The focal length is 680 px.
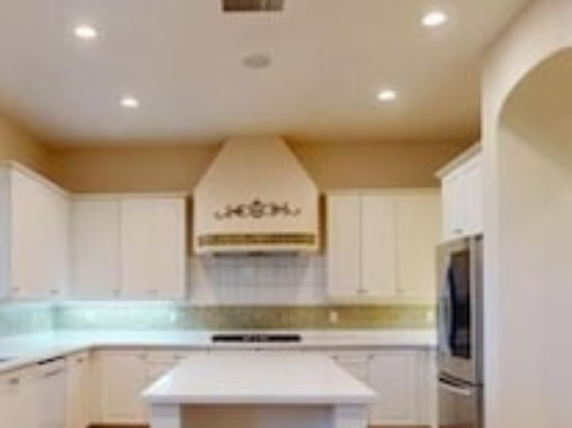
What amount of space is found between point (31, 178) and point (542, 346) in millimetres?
4044

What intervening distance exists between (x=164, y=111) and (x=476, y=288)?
292 centimetres

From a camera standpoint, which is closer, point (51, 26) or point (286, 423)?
point (286, 423)

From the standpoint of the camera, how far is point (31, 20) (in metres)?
3.91

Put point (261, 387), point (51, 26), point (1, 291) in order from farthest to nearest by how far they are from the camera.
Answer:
1. point (1, 291)
2. point (51, 26)
3. point (261, 387)

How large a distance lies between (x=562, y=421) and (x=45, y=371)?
11.5 ft

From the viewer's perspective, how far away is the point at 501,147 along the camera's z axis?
440 cm

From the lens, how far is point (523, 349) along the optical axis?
429 centimetres

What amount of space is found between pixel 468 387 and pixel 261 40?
8.93 feet

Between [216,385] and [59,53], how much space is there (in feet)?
8.66

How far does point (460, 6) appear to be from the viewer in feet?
13.3

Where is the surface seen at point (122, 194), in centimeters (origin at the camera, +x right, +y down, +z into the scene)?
(-167, -17, 680)

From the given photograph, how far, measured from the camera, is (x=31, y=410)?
4439 millimetres

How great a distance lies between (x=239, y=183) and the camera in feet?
21.2

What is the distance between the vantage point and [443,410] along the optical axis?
5.35 meters

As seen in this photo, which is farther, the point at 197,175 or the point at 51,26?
the point at 197,175

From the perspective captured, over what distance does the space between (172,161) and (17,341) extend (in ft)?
7.90

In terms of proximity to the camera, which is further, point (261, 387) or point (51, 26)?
point (51, 26)

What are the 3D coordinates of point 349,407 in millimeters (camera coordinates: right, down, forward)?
(243, 787, 2705)

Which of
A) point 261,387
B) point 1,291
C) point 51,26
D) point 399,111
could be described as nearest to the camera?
point 261,387

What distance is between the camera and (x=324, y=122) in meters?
6.38

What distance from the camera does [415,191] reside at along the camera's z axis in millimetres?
6738

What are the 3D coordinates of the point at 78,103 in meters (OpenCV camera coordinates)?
(-1.71, -0.87, 5.53)
